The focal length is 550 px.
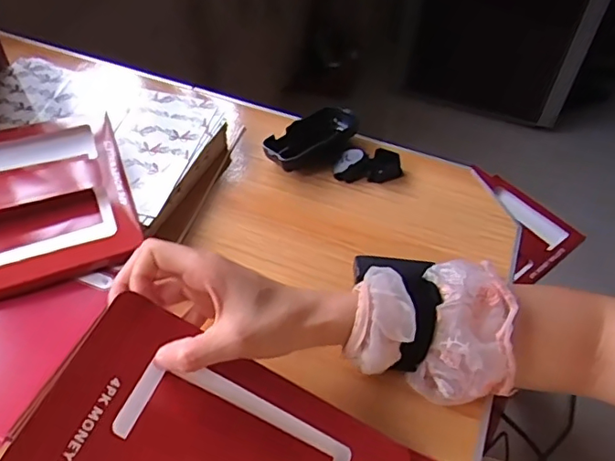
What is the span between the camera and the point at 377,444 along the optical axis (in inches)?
15.18

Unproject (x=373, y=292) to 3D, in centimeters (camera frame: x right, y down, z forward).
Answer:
(4.7, 4.4, 39.4)

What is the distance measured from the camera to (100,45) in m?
1.653

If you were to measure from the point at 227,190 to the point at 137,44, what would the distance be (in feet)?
4.275

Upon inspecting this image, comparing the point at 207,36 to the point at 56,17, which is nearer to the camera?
the point at 56,17

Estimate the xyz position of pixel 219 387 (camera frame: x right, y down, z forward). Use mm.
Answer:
(-57, 102, 365)

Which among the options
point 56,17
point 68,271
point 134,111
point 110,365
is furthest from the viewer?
point 56,17

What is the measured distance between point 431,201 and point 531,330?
0.189 m

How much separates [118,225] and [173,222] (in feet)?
0.215

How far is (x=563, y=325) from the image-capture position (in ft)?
1.341

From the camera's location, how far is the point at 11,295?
0.447 m

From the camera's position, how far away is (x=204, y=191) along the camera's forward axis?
0.562 meters

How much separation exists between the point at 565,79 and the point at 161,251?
6.302 ft

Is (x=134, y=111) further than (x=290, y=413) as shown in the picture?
Yes

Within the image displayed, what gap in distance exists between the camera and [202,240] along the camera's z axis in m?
0.525

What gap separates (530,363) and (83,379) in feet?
1.036

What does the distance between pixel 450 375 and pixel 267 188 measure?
0.881 ft

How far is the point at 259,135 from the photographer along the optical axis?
622 millimetres

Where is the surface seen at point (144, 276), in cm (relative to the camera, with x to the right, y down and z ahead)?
(-10.7, 3.0, 36.9)

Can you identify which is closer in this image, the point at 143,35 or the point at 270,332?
the point at 270,332

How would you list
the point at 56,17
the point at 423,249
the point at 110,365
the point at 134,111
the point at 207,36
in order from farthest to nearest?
the point at 207,36 > the point at 56,17 > the point at 134,111 > the point at 423,249 > the point at 110,365

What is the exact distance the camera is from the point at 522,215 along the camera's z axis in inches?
37.10

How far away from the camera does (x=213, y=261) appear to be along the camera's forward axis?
1.214ft
